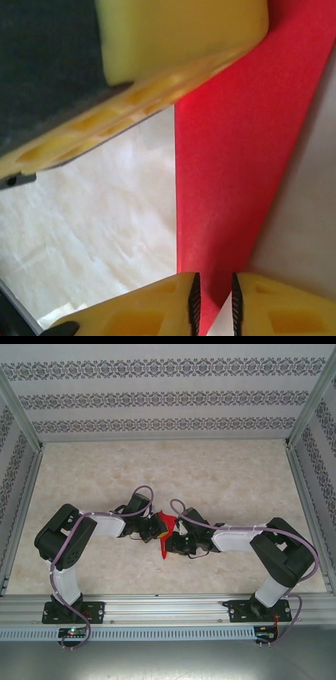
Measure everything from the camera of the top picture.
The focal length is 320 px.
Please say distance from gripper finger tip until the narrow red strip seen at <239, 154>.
Approximately 40mm
